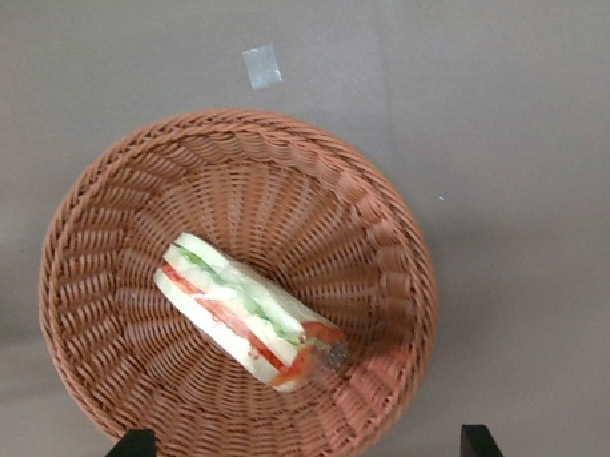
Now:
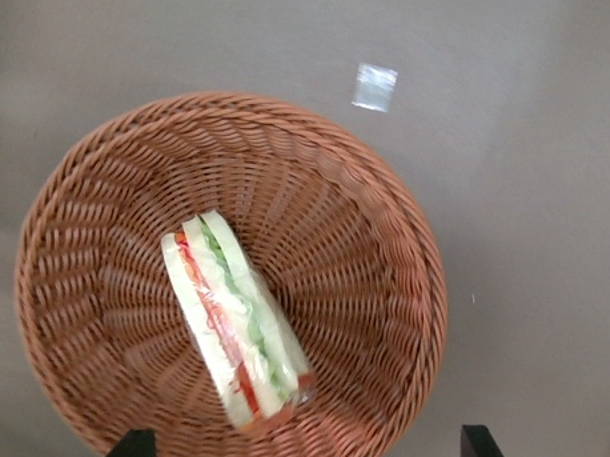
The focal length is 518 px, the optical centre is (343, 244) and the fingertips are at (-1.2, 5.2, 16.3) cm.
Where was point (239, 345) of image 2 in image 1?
[243, 321]
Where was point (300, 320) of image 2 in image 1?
[302, 290]
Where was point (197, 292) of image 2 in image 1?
[196, 300]
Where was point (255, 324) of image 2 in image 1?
[248, 299]
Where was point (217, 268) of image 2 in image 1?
[203, 273]
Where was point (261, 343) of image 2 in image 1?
[259, 310]
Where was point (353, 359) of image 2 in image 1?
[364, 300]
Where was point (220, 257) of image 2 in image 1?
[202, 265]
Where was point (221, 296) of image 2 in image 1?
[214, 293]
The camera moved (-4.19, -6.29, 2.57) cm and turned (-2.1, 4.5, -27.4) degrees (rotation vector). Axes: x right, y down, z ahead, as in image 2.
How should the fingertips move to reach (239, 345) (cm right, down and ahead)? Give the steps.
In image 1: (243, 321)
Lens distortion: small
Corrected for the turn = (243, 321) rotated by (2.1, -4.5, 27.4) degrees = (182, 239)
Shift in y = 239 - 345 = -106 px
Pixels from centre = 239 - 244 = -5 px
Depth = (focal length * move down - pixels from centre * move ahead) / shift = (518 * (-6.29) - (-5) * 2.57) / (-106) = (-3258.22 - (-12.85)) / (-106) = -3245.37 / (-106) = 30.6 cm
Right of the camera = (x - centre x) * depth / focal length = (239 - 343) * 30.6 / 518 = -6.1 cm
Down from the camera = (y - centre y) * depth / focal length = (345 - 244) * 30.6 / 518 = 6.0 cm
From the fingertips = (right, down, depth) - fingertips = (-6.1, 6.0, 30.6) - (-1.2, 5.2, 16.3) = (-4.9, 0.8, 14.3) cm
Would closing now pinch that exact spot? no
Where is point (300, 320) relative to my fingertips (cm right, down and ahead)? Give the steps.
In image 1: (302, 290)
Lens distortion: small
Corrected for the turn = (302, 290) rotated by (2.1, -4.5, 27.4) degrees = (250, 238)
Shift in y = 238 - 320 = -82 px
Pixels from centre = 238 - 244 = -6 px
Depth = (focal length * move down - pixels from centre * move ahead) / shift = (518 * (-6.29) - (-6) * 2.57) / (-82) = (-3258.22 - (-15.42)) / (-82) = -3242.8 / (-82) = 39.5 cm
Right of the camera = (x - centre x) * depth / focal length = (300 - 343) * 39.5 / 518 = -3.3 cm
Down from the camera = (y - centre y) * depth / focal length = (320 - 244) * 39.5 / 518 = 5.8 cm
From the fingertips = (right, down, depth) - fingertips = (-3.3, 5.8, 39.5) - (-1.2, 5.2, 16.3) = (-2.1, 0.6, 23.2) cm
Would closing now pinch that exact spot? no
